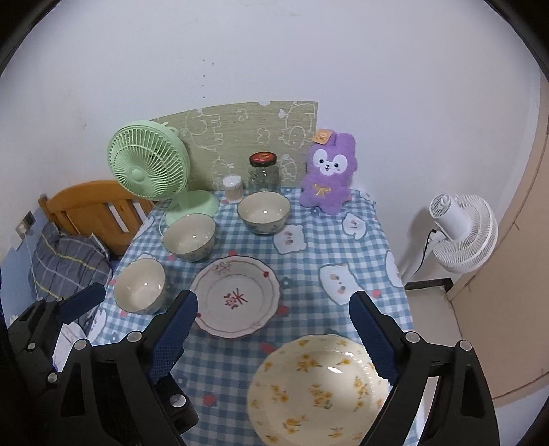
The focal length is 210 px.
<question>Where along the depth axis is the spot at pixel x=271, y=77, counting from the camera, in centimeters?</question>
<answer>around 41.9 centimeters</answer>
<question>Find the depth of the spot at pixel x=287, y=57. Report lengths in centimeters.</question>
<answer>around 37.7 centimeters</answer>
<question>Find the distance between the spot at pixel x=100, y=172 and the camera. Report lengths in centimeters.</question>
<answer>around 59.3 centimeters</answer>
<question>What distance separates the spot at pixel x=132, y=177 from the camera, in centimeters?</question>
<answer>around 37.8 centimeters</answer>
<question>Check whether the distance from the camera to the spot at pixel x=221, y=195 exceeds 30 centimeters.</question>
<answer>yes</answer>
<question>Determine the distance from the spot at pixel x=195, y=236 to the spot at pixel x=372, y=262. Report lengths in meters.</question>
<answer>around 0.418 meters</answer>
